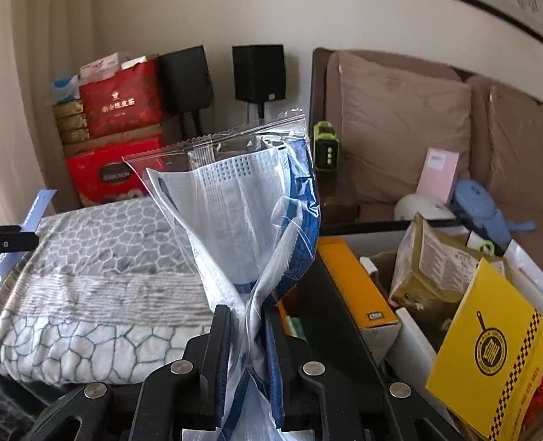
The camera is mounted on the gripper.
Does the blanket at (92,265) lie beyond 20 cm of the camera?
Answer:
Yes.
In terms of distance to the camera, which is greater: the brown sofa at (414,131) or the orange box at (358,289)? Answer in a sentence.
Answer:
Checking the brown sofa at (414,131) against the orange box at (358,289), the farther from the camera turns out to be the brown sofa.
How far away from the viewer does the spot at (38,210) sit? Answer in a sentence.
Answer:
In camera coordinates, the spot at (38,210) has a depth of 22.1 cm.
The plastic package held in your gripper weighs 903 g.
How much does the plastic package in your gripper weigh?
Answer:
903 g
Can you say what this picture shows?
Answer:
It shows your gripper holding a crinkled clear, white and blue plastic package in a room with a patterned bed cover, a sofa and a collection of boxes and other items.
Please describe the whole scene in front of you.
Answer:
Your dark gripper is in the foreground with a shiny clear, white and blue plastic package upright between its fingers. On the left is a surface with a grey and white patterned cover, with stacked red boxes and black speakers behind it. On the right, assorted boxes and packages sit in front of a brown sofa with cushions.
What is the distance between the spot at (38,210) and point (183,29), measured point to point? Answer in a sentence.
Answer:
The distance from the spot at (38,210) to point (183,29) is 106.8 cm.
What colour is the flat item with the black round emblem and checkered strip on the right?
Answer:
It is yellow.
